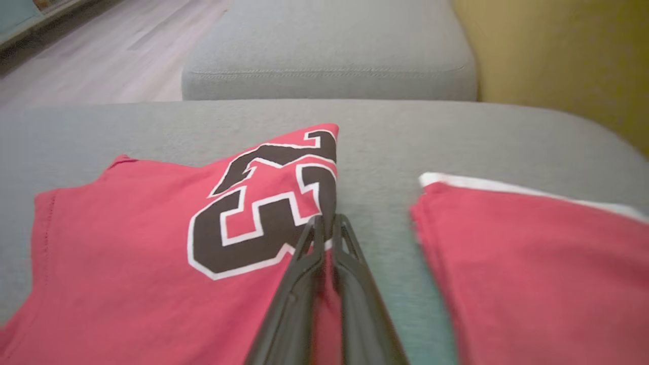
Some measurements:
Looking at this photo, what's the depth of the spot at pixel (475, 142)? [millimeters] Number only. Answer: 235
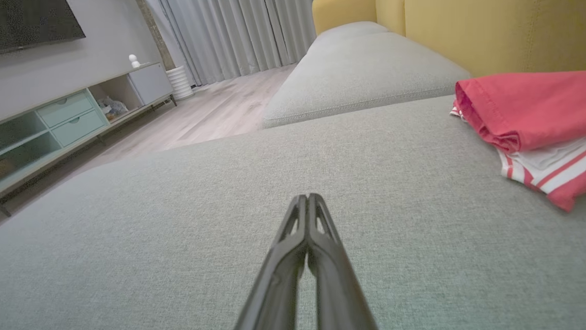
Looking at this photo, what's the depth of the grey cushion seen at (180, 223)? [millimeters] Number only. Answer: 268
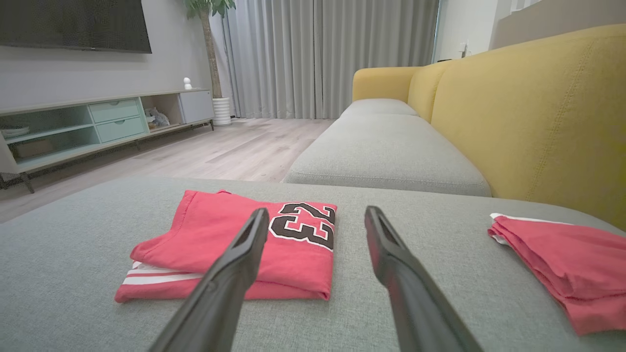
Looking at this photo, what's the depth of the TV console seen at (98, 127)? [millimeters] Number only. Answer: 1757
